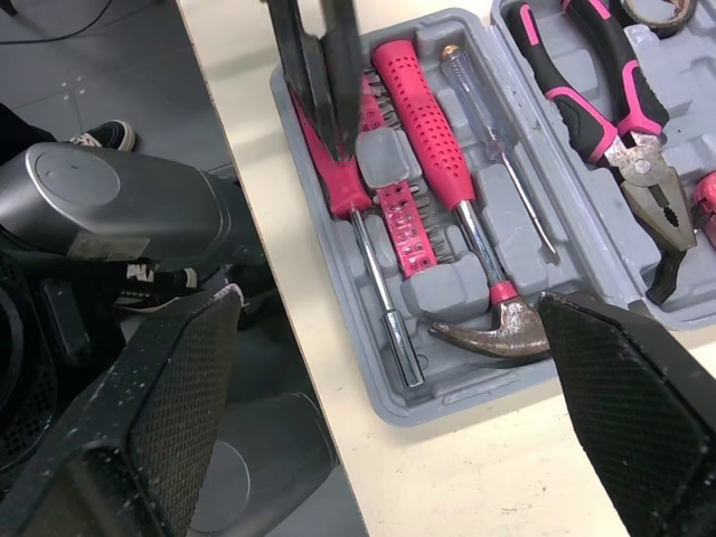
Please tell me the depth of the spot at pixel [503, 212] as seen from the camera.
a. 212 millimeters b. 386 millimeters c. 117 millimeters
a. 212 millimeters
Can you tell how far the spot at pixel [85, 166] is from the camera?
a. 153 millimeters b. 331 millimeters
b. 331 millimeters
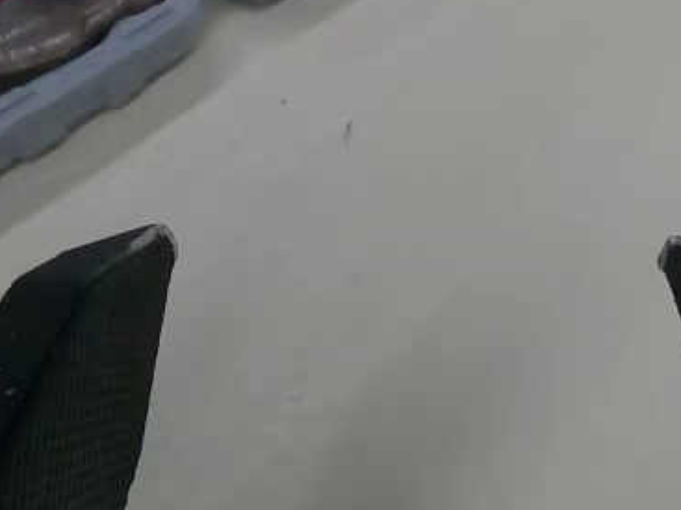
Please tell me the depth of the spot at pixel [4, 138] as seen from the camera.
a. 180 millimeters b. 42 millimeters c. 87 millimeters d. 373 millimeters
a. 180 millimeters
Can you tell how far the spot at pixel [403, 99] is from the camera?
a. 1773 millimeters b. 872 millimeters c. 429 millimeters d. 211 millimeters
d. 211 millimeters
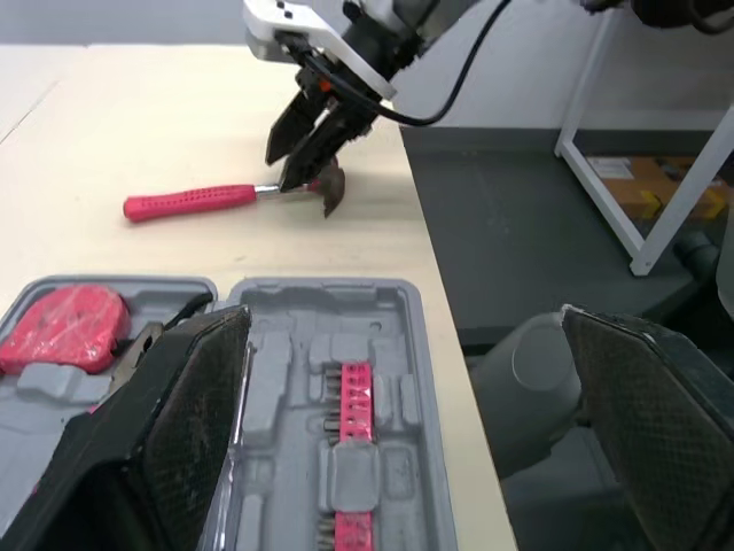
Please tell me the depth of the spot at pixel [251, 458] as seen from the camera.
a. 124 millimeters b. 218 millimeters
b. 218 millimeters
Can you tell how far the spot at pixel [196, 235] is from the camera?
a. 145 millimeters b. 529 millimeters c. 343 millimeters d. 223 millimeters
c. 343 millimeters
